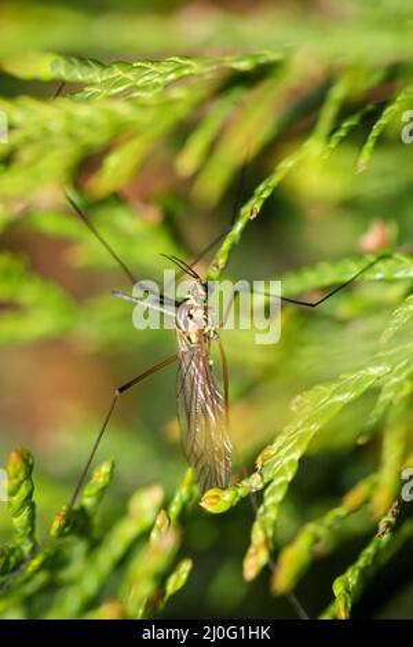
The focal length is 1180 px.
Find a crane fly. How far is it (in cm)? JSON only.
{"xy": [193, 368], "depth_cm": 9.4}
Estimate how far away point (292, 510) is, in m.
0.10
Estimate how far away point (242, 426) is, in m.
0.10
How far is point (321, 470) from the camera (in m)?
0.11
